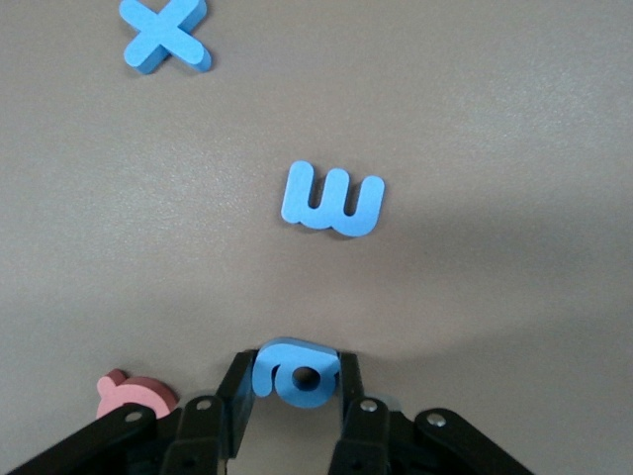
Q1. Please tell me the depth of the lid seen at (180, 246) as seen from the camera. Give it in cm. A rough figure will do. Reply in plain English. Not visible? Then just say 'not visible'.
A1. not visible

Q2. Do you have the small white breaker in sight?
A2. No.

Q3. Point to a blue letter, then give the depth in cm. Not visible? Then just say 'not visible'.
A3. (295, 374), 16cm

